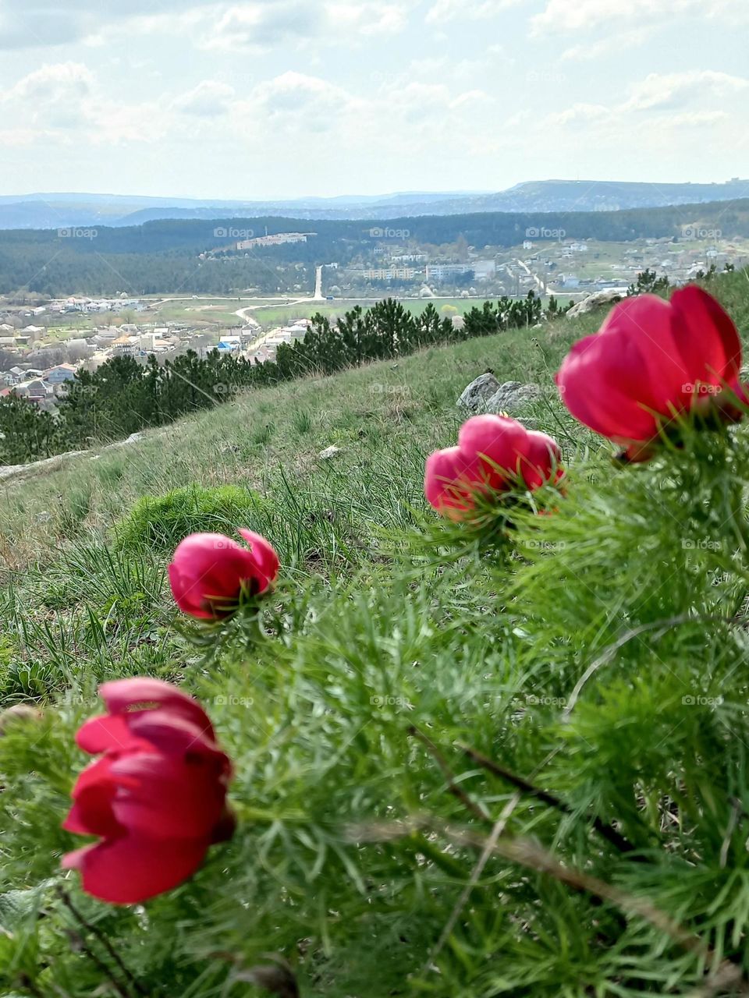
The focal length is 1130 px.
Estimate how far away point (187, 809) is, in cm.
33.5
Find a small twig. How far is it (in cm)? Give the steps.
Location: (550, 799)
Endpoints: (463, 748), (642, 859)
Size in the image = sqrt((642 - 463)^2 + (859 - 748)^2) = 211 px
Real size: about 7.0 cm
Depth = focal length * real size / size in the image = 1130 * 7.0 / 211 = 37.5 cm
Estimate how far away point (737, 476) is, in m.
0.39
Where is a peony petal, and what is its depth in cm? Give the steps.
Location: (135, 867)
Endpoints: (64, 868), (203, 858)
Size in the image = sqrt((203 - 64)^2 + (868 - 858)^2) = 139 px
Real size: about 4.2 cm
Depth = focal length * real size / size in the image = 1130 * 4.2 / 139 = 34.1 cm
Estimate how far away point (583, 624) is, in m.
0.42
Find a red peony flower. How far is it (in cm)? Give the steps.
Location: (148, 792)
Endpoints: (130, 902), (164, 683)
Size in the image = sqrt((164 - 130)^2 + (902 - 683)^2) = 222 px
Real size: about 6.7 cm
Depth = focal length * real size / size in the image = 1130 * 6.7 / 222 = 34.1 cm
